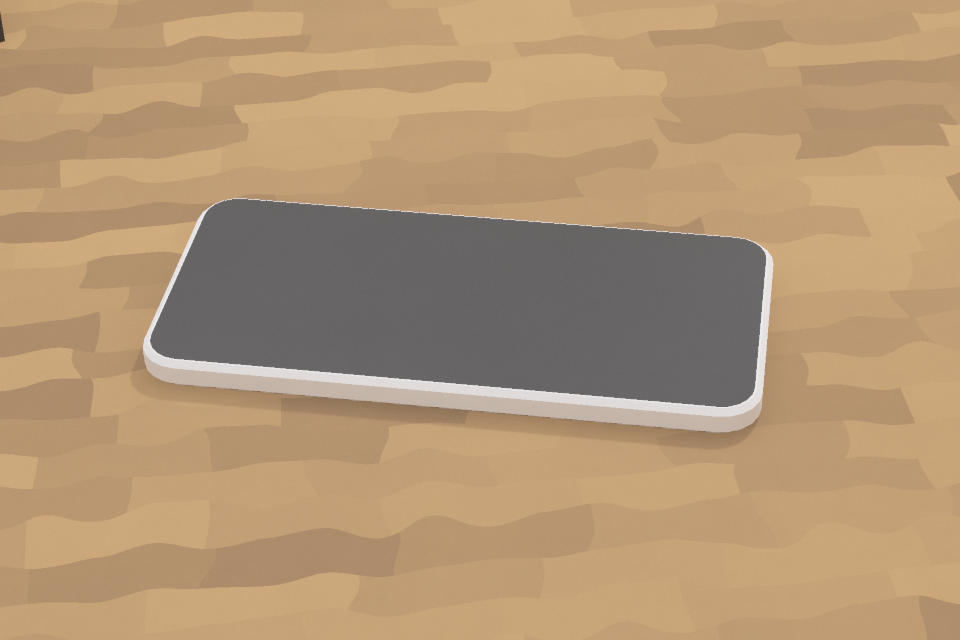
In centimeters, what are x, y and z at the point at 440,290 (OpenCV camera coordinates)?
(-1.0, -0.8, 58.6)

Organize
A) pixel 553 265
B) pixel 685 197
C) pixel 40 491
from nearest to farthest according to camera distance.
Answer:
pixel 40 491 → pixel 553 265 → pixel 685 197

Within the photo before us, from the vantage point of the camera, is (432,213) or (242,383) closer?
(242,383)

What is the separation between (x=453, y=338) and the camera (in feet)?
1.869

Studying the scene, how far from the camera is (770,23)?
71.4cm

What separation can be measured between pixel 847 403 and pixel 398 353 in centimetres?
11.5

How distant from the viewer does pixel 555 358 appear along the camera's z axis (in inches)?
22.14

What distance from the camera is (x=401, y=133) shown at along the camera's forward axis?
2.177ft

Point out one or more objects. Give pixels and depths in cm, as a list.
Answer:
- phone (469, 314): 57.8 cm

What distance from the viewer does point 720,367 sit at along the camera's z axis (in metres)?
0.559

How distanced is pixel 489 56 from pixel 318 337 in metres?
0.162

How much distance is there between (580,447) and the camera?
54.7cm

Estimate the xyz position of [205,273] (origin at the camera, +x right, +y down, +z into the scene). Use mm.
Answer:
(-74, -13, 594)

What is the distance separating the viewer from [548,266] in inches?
23.40

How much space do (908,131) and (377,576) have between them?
0.798 feet

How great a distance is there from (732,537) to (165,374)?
0.499 feet

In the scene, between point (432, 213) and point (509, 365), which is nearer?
point (509, 365)

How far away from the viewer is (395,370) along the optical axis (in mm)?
559
